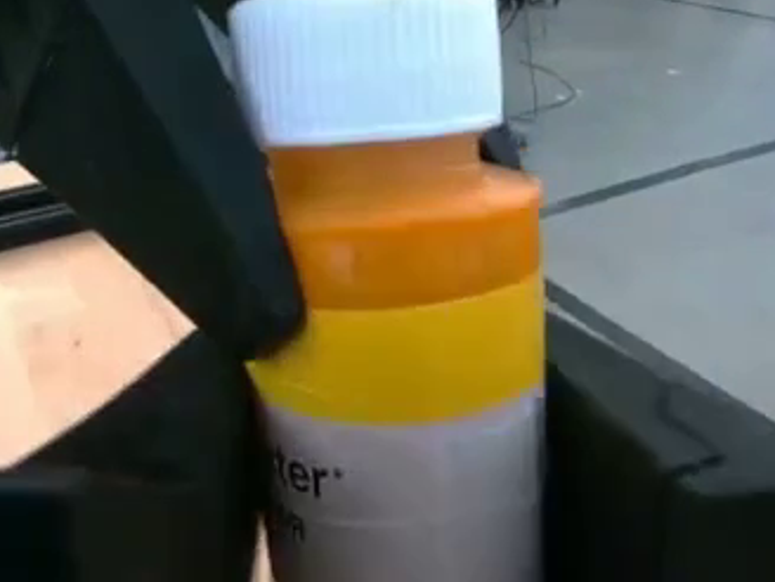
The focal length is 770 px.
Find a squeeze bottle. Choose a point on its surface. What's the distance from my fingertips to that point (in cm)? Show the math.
Where the fingertips would meet: at (370, 313), depth ≈ 10.9 cm
Squeeze bottle: at (400, 391), depth ≈ 7.0 cm
Forward = object depth − fingertip depth = 7.0 − 10.9 = -3.9 cm
Right of the fingertips ≈ -0.1 cm
Down from the fingertips ≈ 0.1 cm
Straight-line distance = √(forward² + right² + down²) = √((-3.9)² + (-0.1)² + 0.1²) = 3.9 cm
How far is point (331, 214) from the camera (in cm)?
6.9
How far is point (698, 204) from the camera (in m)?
2.47
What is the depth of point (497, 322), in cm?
7.2
